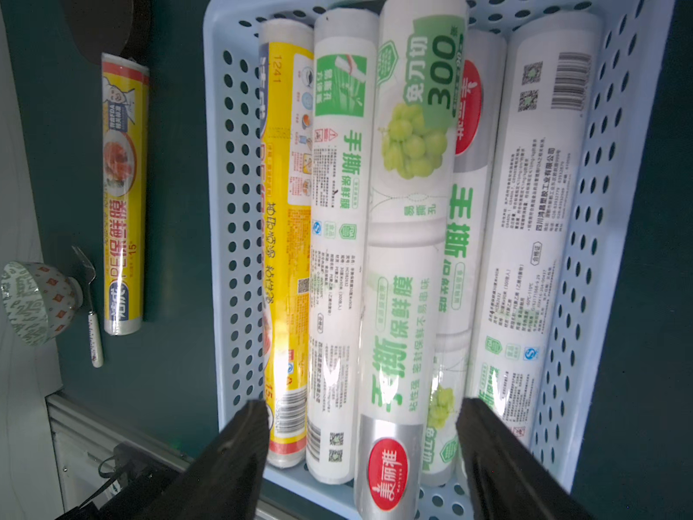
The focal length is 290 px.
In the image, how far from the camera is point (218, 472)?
7.0cm

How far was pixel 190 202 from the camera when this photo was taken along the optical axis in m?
0.35

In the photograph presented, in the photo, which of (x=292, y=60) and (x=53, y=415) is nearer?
(x=292, y=60)

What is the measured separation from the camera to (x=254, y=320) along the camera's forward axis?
0.27 meters

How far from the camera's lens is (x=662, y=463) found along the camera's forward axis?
21.0 cm

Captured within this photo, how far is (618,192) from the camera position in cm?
13.1

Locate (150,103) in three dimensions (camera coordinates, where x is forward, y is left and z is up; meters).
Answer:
(0.347, 0.232, 0.173)

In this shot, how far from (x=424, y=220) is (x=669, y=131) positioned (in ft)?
0.57

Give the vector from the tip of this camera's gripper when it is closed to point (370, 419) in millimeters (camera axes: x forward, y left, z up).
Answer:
(95, -9, -46)

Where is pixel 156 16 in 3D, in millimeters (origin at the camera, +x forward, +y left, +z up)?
(324, 211, 253)

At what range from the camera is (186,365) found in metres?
0.40

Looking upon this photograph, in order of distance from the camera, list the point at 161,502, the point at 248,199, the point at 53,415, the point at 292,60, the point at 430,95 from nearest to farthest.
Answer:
1. the point at 161,502
2. the point at 430,95
3. the point at 292,60
4. the point at 248,199
5. the point at 53,415

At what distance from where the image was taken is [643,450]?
21.3cm

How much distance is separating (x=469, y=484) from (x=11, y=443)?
78.2 centimetres

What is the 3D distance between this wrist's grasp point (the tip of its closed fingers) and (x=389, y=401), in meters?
0.10

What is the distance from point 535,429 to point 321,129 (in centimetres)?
23.5

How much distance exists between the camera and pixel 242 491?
84mm

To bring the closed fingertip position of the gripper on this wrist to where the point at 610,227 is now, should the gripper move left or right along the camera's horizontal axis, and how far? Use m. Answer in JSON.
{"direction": "right", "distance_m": 0.117}

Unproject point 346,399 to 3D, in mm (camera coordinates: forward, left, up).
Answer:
(212, 0, -94)

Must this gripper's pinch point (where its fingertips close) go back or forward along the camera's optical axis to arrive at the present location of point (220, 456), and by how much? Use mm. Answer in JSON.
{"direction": "back", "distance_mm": 22}

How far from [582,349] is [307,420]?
0.20m

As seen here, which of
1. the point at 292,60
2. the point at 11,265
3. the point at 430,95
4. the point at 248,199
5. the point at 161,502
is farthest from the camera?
the point at 11,265

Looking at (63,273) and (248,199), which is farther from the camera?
(63,273)

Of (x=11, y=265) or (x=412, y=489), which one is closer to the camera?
(x=412, y=489)

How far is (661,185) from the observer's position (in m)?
0.19

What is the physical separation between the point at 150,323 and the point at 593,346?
0.48 meters

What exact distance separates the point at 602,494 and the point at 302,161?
13.10 inches
